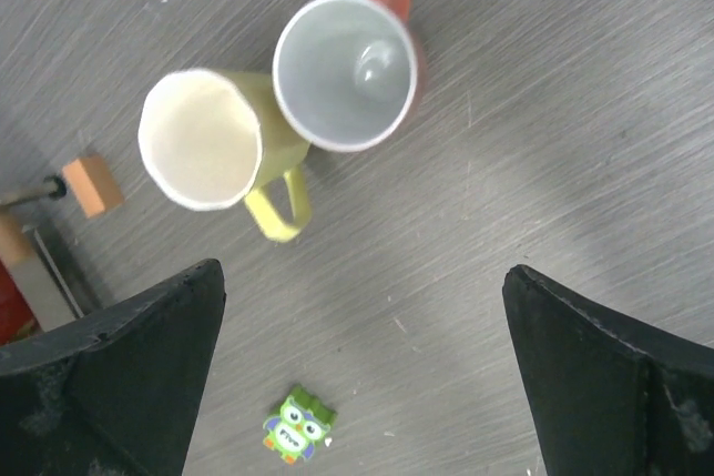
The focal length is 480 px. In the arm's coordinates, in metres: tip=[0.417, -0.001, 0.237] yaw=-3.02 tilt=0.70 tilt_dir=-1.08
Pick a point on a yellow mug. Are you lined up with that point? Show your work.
Yellow mug: pixel (220, 142)
Where the gripper would land, going straight down: (454, 173)
Offset right in the image ≈ -0.146 m
Offset up in the image ≈ 0.026 m
Image right, in the arm's axes = (cos(yaw), sin(yaw)) = (cos(-3.02), sin(-3.02)) = (-0.993, -0.121)
Image up, in the arm's axes = (-sin(yaw), cos(yaw)) = (0.121, -0.993)
Move = offset right × image right + offset up × image up = -0.146 × (-0.993, -0.121) + 0.026 × (0.121, -0.993) = (0.148, -0.008) m
New position = tip + move = (0.417, -0.001) + (0.148, -0.008) = (0.565, -0.009) m
Length of the move = √(0.148² + (-0.008)²) = 0.148 m
Lined up (within 0.02 m)? 0.148 ≥ 0.02, so no
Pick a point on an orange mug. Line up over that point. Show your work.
Orange mug: pixel (349, 68)
Where the gripper would land, going straight down: (454, 173)
Offset right in the image ≈ -0.076 m
Offset up in the image ≈ 0.076 m
Image right, in the arm's axes = (cos(yaw), sin(yaw)) = (cos(-3.02), sin(-3.02)) = (-0.993, -0.121)
Image up, in the arm's axes = (-sin(yaw), cos(yaw)) = (0.121, -0.993)
Move = offset right × image right + offset up × image up = -0.076 × (-0.993, -0.121) + 0.076 × (0.121, -0.993) = (0.085, -0.066) m
New position = tip + move = (0.417, -0.001) + (0.085, -0.066) = (0.502, -0.067) m
Length of the move = √(0.085² + (-0.066)²) = 0.108 m
Lined up already (within 0.02 m)? 0.108 ≥ 0.02, so no
